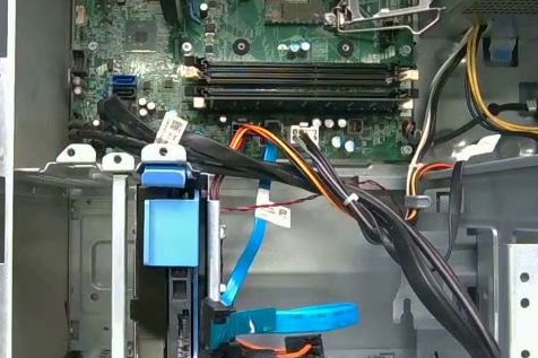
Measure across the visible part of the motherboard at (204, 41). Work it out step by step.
Physical size ~ 24.5 cm
Edges: (72, 41), (413, 41)
Apparent size = 413 - 72 = 341 px
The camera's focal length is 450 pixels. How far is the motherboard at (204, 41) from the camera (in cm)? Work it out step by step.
Depth = focal length * physical size / apparent size = 450 * 24.5 / 341 = 32.3 cm
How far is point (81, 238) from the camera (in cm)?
33.2
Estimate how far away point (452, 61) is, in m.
0.314
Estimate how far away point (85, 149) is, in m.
0.177
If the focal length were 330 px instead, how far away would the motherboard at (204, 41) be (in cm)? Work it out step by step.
Depth = focal length * physical size / apparent size = 330 * 24.5 / 341 = 23.7 cm
